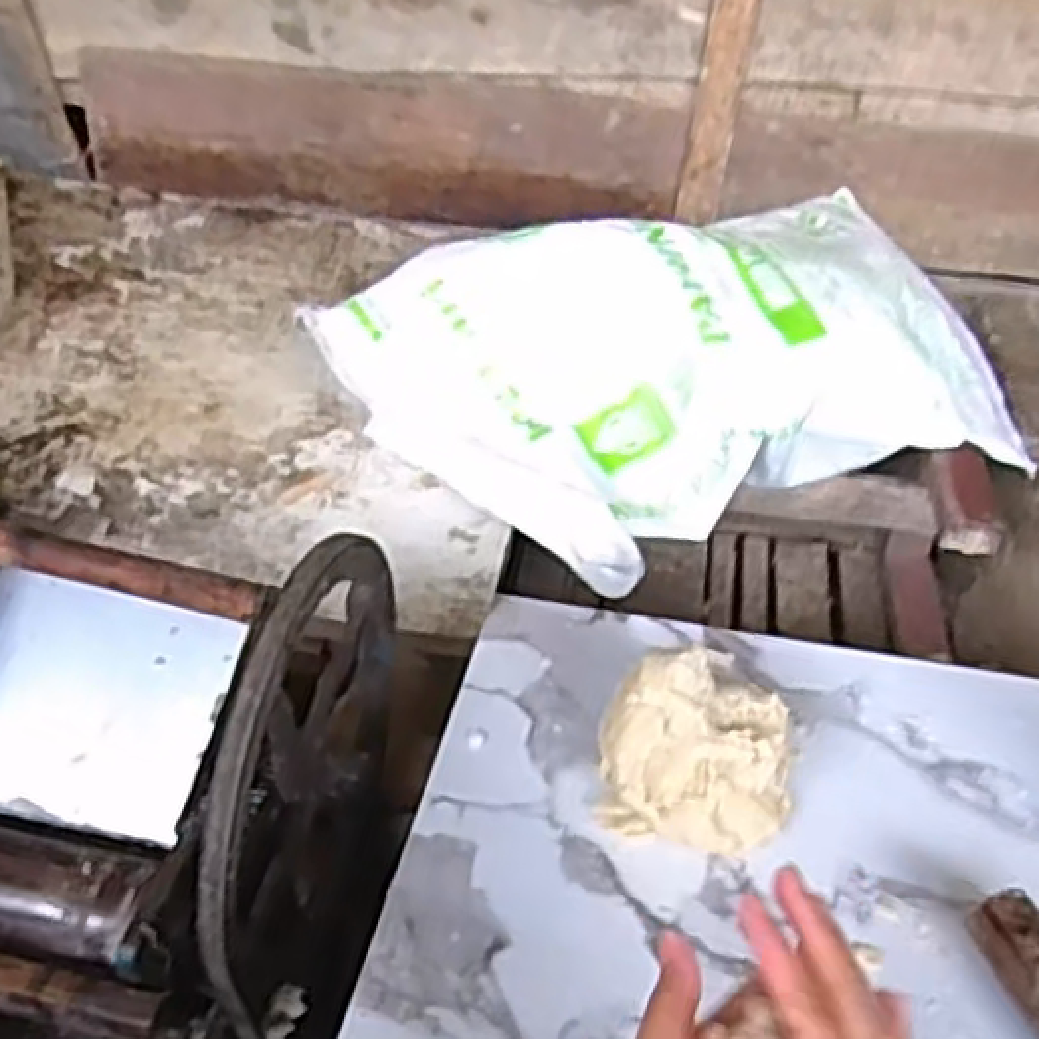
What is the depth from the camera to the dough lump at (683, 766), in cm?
64.3
